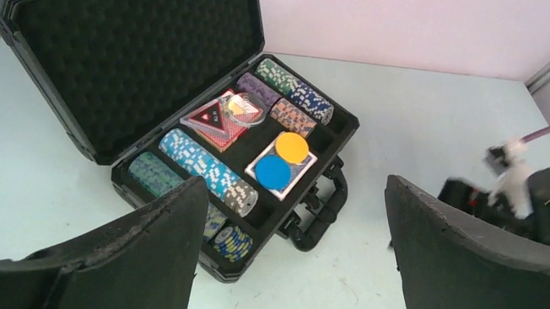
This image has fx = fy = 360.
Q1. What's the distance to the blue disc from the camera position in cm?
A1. 50.3

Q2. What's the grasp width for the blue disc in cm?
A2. 4.7

